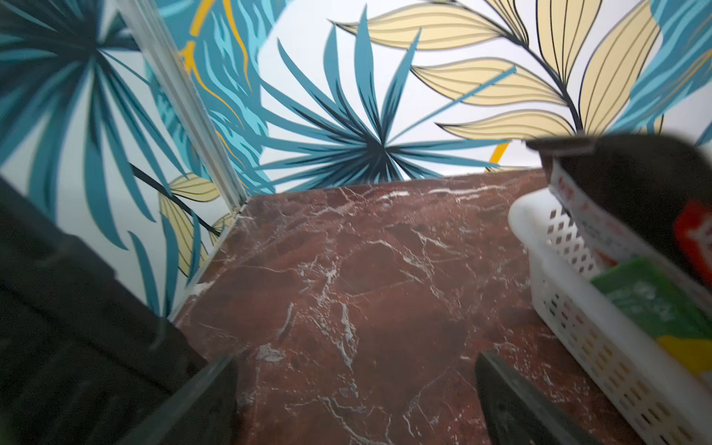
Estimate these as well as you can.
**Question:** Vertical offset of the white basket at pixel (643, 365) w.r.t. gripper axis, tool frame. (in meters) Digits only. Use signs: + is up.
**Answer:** -0.023

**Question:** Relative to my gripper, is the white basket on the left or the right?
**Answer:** right

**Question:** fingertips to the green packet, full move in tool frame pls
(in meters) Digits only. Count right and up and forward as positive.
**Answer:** (0.143, 0.003, 0.036)

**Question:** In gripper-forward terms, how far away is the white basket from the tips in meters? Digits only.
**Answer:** 0.014

